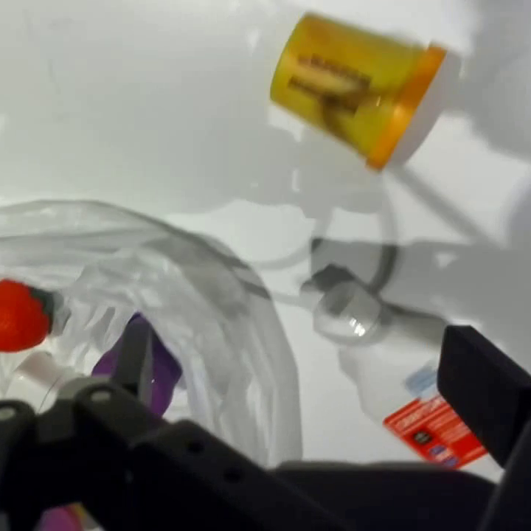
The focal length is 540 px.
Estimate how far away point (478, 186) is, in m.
0.247
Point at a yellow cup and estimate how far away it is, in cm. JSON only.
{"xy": [352, 80], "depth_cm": 20.5}
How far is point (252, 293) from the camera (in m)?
0.307
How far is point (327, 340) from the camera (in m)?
0.305
